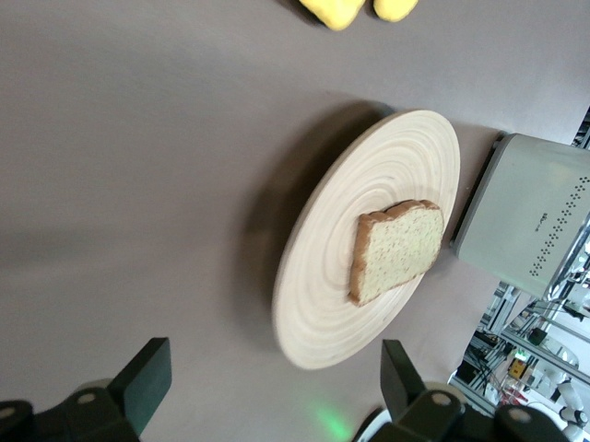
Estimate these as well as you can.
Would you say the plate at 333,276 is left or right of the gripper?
right

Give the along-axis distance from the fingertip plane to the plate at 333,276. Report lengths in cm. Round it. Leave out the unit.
21

